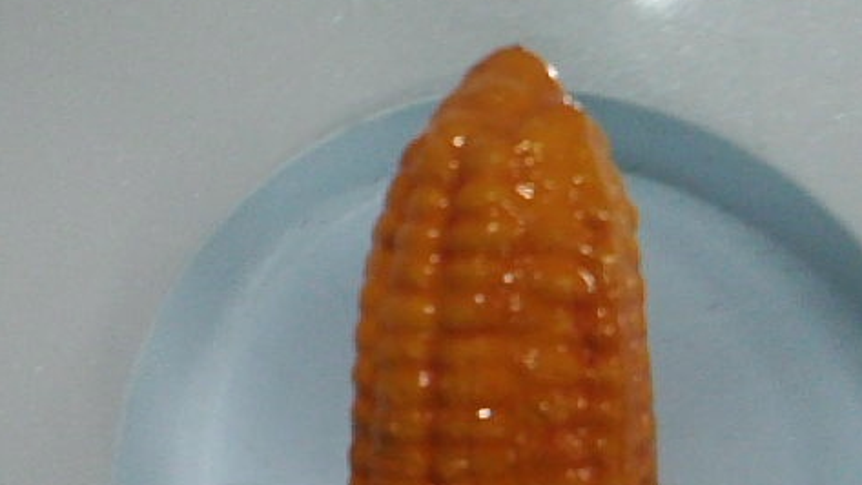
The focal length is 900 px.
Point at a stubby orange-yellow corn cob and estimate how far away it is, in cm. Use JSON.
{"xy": [503, 484], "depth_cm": 10.1}
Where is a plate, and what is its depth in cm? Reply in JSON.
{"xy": [804, 402], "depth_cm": 20.3}
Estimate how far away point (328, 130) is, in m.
0.223
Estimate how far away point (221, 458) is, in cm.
21.6
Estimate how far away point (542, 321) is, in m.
0.104
